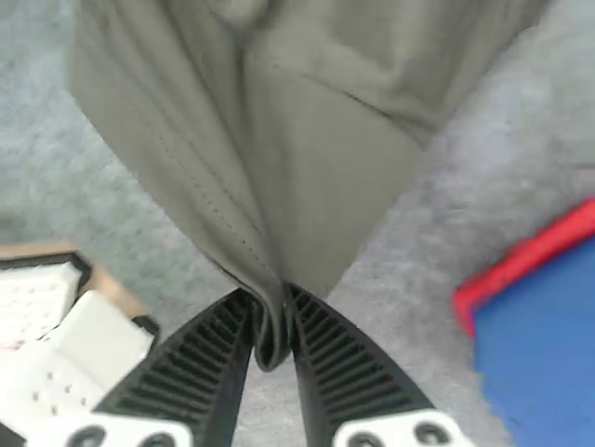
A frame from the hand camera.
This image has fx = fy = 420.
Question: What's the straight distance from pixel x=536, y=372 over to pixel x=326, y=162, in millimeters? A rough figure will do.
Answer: approximately 133 mm

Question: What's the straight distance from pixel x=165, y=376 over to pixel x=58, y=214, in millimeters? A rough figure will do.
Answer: approximately 167 mm

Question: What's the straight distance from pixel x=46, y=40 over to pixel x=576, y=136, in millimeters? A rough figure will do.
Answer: approximately 255 mm

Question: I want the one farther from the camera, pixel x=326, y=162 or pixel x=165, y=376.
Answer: pixel x=326, y=162

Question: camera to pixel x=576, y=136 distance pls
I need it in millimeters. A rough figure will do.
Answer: approximately 212 mm

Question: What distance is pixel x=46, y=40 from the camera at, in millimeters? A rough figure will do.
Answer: approximately 184 mm

